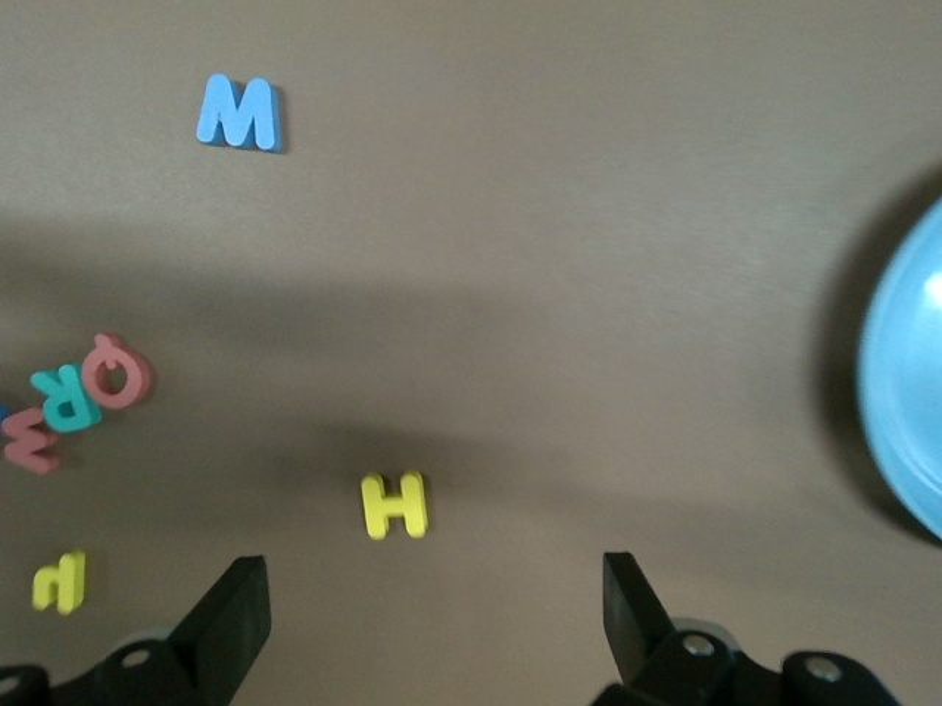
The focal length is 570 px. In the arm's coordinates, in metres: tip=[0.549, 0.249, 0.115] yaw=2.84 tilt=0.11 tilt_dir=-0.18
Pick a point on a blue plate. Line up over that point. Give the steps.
Blue plate: at (901, 346)
Going straight down, the gripper lands at: (476, 444)
Error right in the picture ≈ 0.191 m
Error up in the picture ≈ 0.048 m
Picture right, in the arm's axes = (cos(yaw), sin(yaw)) = (cos(2.84), sin(2.84)) = (-0.955, 0.297)
Picture up, in the arm's axes = (-sin(yaw), cos(yaw)) = (-0.297, -0.955)
Move = error right × picture right + error up × picture up = 0.191 × (-0.955, 0.297) + 0.048 × (-0.297, -0.955) = (-0.197, 0.011) m
Goal = tip + move = (0.549, 0.249) + (-0.197, 0.011) = (0.352, 0.260) m
Distance to move = √((-0.197)² + 0.011²) = 0.197 m
Already lined up (within 0.02 m)? 0.197 ≥ 0.02, so no
